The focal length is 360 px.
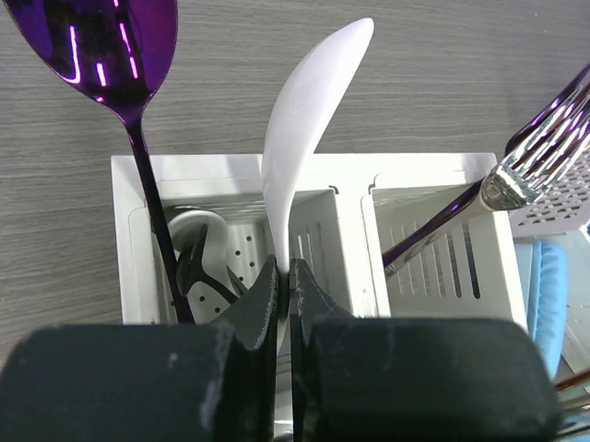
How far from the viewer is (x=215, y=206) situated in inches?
6.01

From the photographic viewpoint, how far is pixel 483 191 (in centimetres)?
17.9

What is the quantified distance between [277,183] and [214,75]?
20.2 cm

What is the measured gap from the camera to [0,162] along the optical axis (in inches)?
8.57

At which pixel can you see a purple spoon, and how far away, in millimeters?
(112, 41), 92 millimeters

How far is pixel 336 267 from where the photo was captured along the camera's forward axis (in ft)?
0.506

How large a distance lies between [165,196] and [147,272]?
0.087 ft

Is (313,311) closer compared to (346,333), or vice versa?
(346,333)

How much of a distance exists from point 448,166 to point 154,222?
14.0 centimetres

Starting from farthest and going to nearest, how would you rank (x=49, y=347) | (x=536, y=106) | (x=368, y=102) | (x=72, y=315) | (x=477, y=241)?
(x=536, y=106) > (x=368, y=102) > (x=72, y=315) > (x=477, y=241) > (x=49, y=347)

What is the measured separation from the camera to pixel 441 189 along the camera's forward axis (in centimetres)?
19.0

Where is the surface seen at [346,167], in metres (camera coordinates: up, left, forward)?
(0.024, -0.022, 0.156)

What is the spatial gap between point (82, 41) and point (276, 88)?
0.726 ft

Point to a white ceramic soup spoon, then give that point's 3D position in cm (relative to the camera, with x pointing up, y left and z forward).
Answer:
(308,120), at (2.9, -0.4, 10.2)

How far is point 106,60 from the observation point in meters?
0.094

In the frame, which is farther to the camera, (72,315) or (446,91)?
(446,91)

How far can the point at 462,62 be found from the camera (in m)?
0.389

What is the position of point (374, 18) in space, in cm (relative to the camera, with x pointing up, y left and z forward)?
(20.0, -7.7, 35.1)

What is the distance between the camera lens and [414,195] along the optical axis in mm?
202

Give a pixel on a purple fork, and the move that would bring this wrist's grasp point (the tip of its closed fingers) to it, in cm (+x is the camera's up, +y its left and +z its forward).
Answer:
(534, 157), offset (4.9, -11.4, 1.6)
